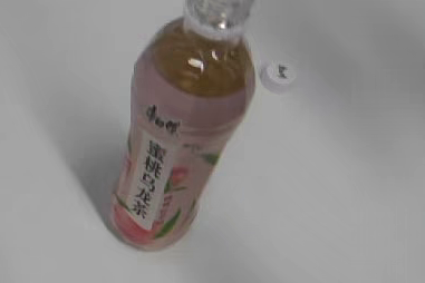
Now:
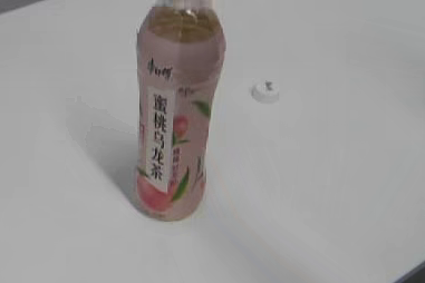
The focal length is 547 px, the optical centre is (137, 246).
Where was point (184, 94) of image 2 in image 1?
[190, 149]
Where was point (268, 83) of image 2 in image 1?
[281, 67]
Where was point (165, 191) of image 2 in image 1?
[148, 228]
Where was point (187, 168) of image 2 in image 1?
[179, 210]
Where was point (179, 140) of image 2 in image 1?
[173, 188]
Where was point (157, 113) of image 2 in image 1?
[151, 158]
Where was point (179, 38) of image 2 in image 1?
[195, 90]
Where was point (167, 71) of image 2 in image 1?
[173, 126]
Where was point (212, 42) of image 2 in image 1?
[239, 97]
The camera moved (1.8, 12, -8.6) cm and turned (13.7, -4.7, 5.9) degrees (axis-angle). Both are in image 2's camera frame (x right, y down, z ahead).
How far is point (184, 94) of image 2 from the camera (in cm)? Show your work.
Match in image 1: (190, 149)
Lens distortion: small
Corrected for the turn = (190, 149) rotated by (-13.7, 4.7, -5.9) degrees = (231, 273)
Shift in y = 273 - 94 = 179 px
Pixels from centre = 273 - 246 = 27 px
Depth = (focal length · move down - pixels from centre · move ahead) / shift = (547 · 12 - 27 · (-8.6)) / 179 = (6564 - (-232.2)) / 179 = 6796.2 / 179 = 38.0 cm
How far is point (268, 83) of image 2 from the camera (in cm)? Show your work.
Match in image 1: (281, 67)
Lens distortion: small
Corrected for the turn = (281, 67) rotated by (-13.7, 4.7, -5.9) degrees = (309, 186)
Shift in y = 186 - 83 = 103 px
Pixels from centre = 186 - 246 = -60 px
Depth = (focal length · move down - pixels from centre · move ahead) / shift = (547 · 12 - (-60) · (-8.6)) / 103 = (6564 - 516) / 103 = 6048 / 103 = 58.7 cm
